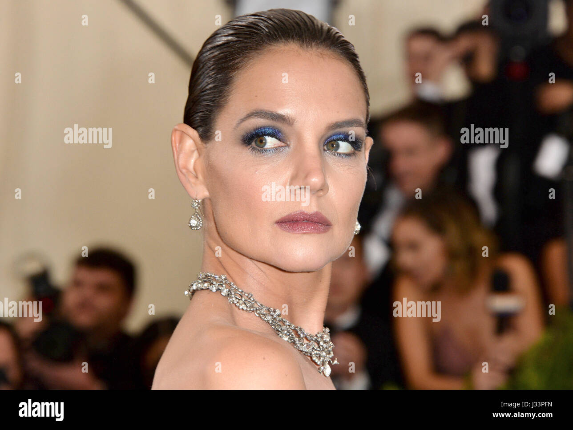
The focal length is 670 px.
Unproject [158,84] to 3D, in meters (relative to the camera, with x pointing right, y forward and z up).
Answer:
(-0.94, 4.94, 0.96)

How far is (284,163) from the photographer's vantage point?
4.47ft

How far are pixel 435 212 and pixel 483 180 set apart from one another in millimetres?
365

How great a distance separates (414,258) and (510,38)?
1.53m

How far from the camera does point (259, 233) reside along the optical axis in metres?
1.39

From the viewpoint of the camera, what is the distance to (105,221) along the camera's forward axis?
15.6 ft

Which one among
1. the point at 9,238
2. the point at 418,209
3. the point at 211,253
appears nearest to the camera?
the point at 211,253

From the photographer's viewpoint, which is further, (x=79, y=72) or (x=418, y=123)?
(x=79, y=72)

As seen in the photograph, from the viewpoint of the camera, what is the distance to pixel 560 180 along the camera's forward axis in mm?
3924

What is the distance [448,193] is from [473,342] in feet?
2.88

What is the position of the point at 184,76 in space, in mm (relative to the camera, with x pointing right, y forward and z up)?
(-741, 4886, 1011)

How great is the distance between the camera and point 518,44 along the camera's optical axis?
13.7ft

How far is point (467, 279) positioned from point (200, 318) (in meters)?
2.84

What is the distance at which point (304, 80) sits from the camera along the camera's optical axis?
54.8 inches

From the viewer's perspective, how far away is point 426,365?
12.8 ft

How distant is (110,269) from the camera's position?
4.37m

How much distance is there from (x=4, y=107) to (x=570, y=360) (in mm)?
4007

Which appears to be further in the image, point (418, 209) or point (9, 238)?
point (9, 238)

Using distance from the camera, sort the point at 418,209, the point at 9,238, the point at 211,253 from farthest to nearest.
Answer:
the point at 9,238, the point at 418,209, the point at 211,253

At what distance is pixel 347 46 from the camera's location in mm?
1524

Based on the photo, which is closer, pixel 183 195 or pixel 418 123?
pixel 418 123

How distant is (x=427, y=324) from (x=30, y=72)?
10.9 ft

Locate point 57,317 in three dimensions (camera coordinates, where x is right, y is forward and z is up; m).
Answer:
(-1.44, 4.21, -0.64)
